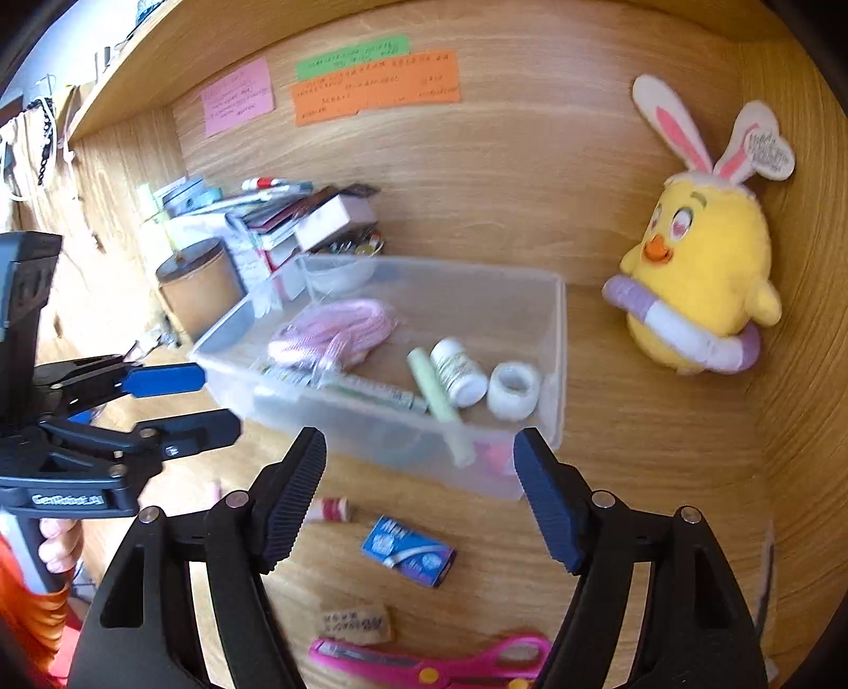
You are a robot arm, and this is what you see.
Q: Could you estimate how far the yellow chick plush is from the camera?
A: The yellow chick plush is at a depth of 17.3 cm.
Q: Which lies at a shorter distance from the camera: the blue box or the small white bottle?
A: Of the blue box and the small white bottle, the shallower in depth is the blue box.
Q: Could you estimate how far the eraser at (x=366, y=625) is from the camera?
A: The range from the camera to the eraser at (x=366, y=625) is 12.5 cm.
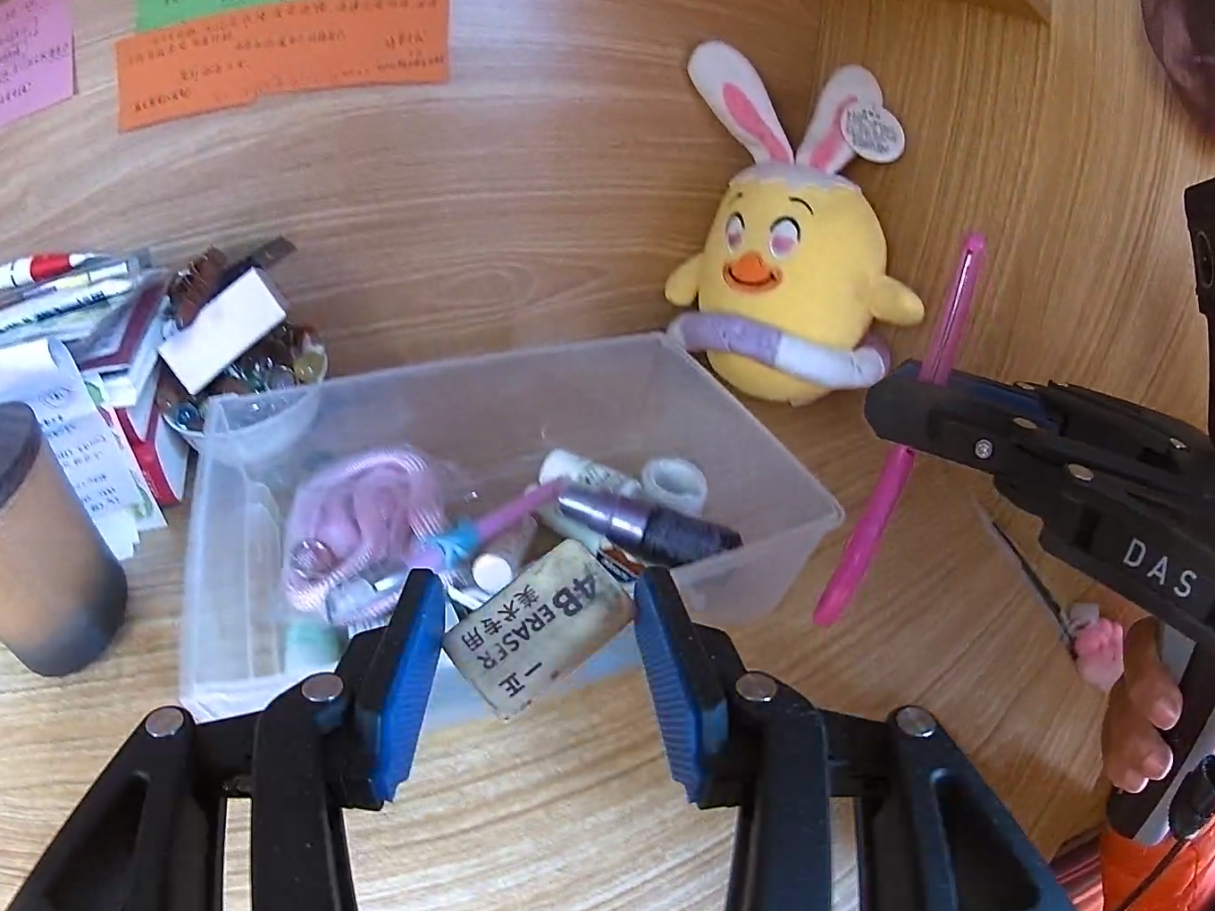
Q: Could you estimate how far the beige eraser at (x=564, y=607) is from the camera?
A: The beige eraser at (x=564, y=607) is at a depth of 11.5 cm.
Q: Could you estimate how far the yellow chick plush is from the camera?
A: The range from the camera to the yellow chick plush is 32.7 cm.
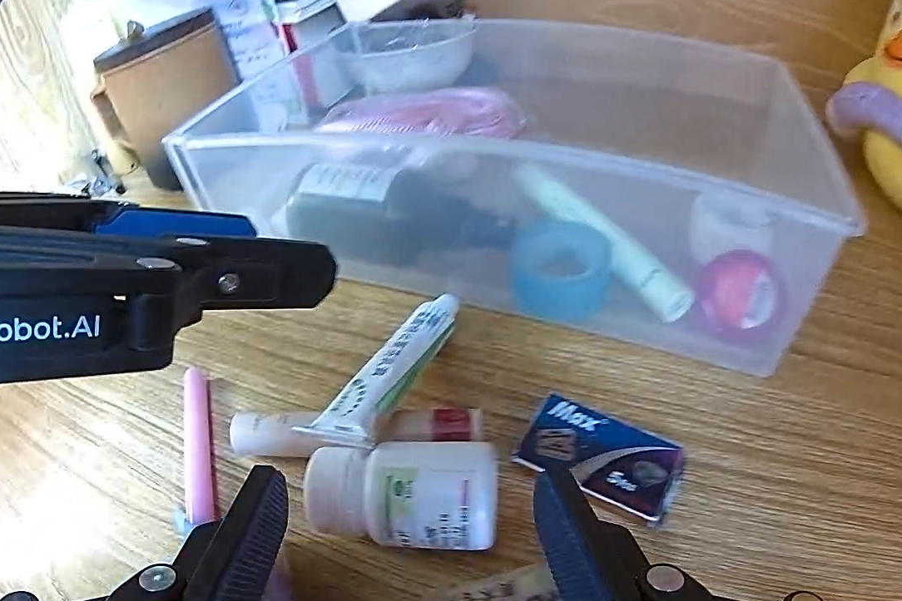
Q: Could you estimate how far the blue razor-blade box is from the camera?
A: The blue razor-blade box is at a depth of 14.0 cm.
Q: Could you estimate how far the small white bottle at (x=428, y=495) is from the camera?
A: The range from the camera to the small white bottle at (x=428, y=495) is 12.3 cm.
